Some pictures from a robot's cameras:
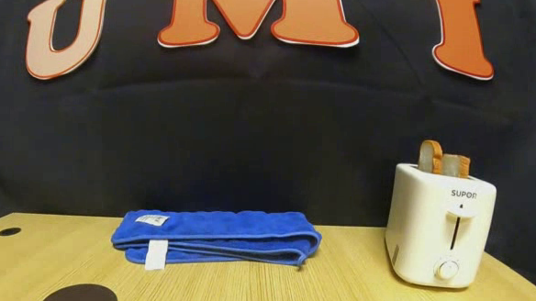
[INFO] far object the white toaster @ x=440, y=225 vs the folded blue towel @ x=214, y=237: the folded blue towel
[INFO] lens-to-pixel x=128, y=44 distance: 0.538 m
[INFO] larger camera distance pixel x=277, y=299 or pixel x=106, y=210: pixel x=106, y=210
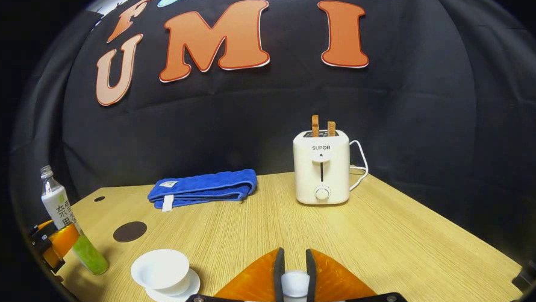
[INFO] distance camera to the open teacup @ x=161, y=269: 0.155 m
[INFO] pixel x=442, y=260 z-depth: 0.135 m
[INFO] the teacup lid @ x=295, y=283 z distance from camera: 0.088 m
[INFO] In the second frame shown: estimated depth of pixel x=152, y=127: 0.599 m
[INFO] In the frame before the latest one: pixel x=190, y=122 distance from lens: 0.558 m
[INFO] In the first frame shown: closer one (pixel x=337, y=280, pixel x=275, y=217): pixel x=337, y=280
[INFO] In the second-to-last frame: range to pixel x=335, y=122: 0.545 m
